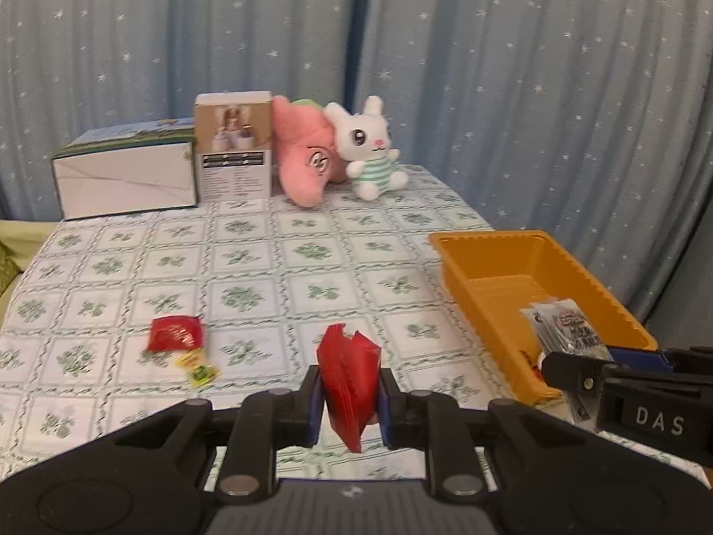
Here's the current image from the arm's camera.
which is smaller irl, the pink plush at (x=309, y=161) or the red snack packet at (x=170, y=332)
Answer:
red snack packet
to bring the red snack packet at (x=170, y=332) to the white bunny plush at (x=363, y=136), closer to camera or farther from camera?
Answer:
farther
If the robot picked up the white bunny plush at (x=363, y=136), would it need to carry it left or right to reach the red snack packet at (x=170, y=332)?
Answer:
left
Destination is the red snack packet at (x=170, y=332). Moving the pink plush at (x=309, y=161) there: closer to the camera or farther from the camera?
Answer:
closer
